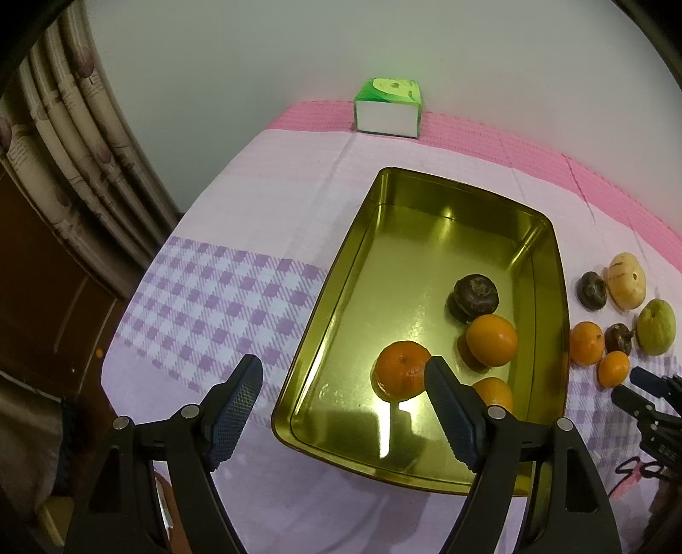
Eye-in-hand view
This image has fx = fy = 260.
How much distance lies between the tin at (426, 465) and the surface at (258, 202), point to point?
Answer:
300 mm
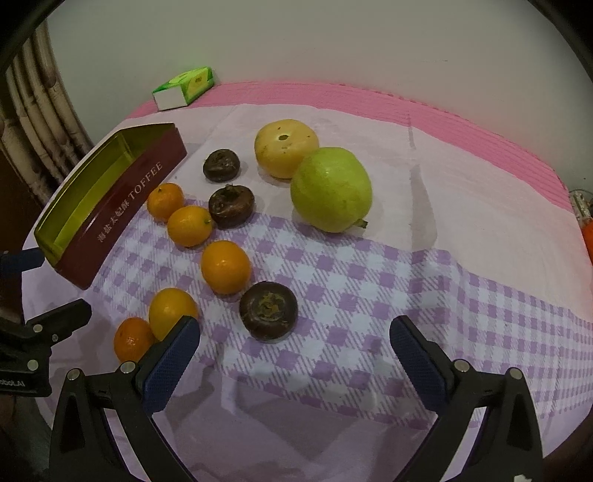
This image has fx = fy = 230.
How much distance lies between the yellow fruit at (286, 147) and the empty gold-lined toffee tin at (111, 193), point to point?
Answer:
191 mm
